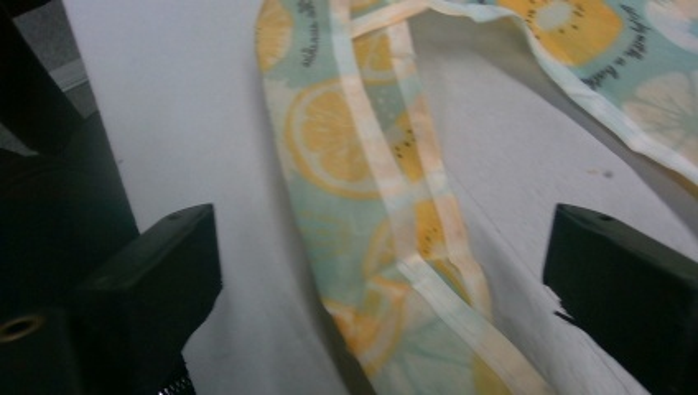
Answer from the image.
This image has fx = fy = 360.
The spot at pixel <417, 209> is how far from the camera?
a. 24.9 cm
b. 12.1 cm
b. 12.1 cm
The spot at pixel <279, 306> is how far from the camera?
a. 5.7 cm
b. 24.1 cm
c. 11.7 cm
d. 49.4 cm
c. 11.7 cm
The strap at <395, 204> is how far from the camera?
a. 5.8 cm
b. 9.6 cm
b. 9.6 cm
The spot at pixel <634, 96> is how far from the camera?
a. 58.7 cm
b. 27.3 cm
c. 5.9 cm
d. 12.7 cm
d. 12.7 cm
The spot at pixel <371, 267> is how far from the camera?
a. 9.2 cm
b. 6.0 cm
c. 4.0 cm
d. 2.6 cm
a. 9.2 cm
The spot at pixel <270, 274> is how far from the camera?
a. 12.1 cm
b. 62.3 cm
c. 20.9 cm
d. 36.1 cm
a. 12.1 cm
